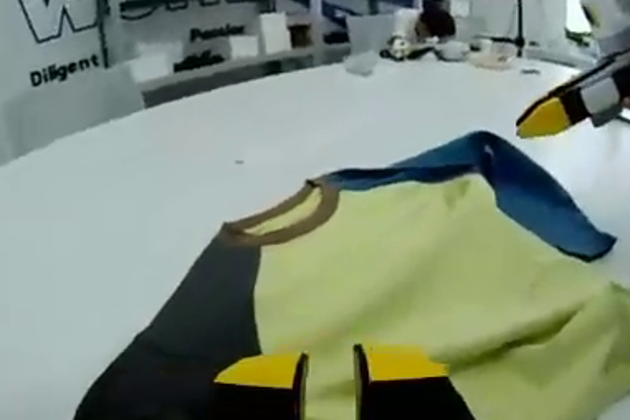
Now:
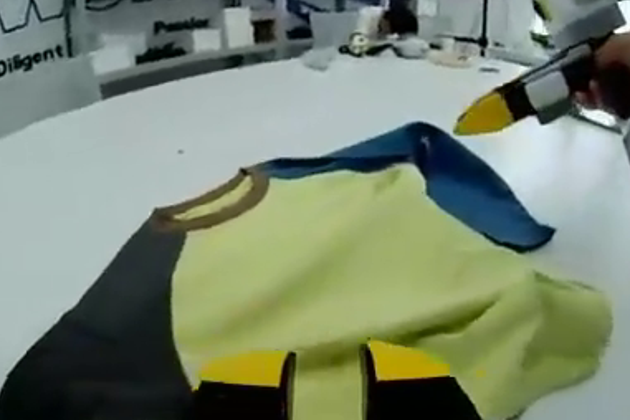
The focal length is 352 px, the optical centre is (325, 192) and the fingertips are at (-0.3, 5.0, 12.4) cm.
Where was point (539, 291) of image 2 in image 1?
[616, 302]
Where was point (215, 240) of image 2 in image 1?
[291, 255]
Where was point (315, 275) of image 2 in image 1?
[398, 290]
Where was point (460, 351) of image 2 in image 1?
[541, 361]
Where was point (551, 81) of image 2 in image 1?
[603, 87]
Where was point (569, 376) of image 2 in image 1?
out of view
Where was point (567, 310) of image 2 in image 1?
out of view
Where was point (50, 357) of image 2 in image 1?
[127, 377]
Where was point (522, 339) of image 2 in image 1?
[601, 349]
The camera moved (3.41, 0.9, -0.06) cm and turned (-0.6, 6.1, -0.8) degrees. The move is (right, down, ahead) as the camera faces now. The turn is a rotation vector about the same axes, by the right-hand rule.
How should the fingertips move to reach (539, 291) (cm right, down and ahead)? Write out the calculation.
Match in image 1: (616, 302)
Lens distortion: too large to triangulate
Depth by eye ≈ 17.1 cm
Right of the camera ≈ 12.4 cm
Down from the camera ≈ 5.8 cm
From the fingertips = (right, down, depth) - fingertips = (12.4, 5.8, 17.1) - (-0.3, 5.0, 12.4) = (12.7, 0.8, 4.7) cm
Between the fingers? no
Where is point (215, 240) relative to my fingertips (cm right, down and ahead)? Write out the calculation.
Match in image 1: (291, 255)
Lens distortion: too large to triangulate
Depth by eye ≈ 28.6 cm
Right of the camera ≈ -9.3 cm
Down from the camera ≈ 4.1 cm
From the fingertips = (right, down, depth) - fingertips = (-9.3, 4.1, 28.6) - (-0.3, 5.0, 12.4) = (-9.0, -0.9, 16.2) cm
Between the fingers? no
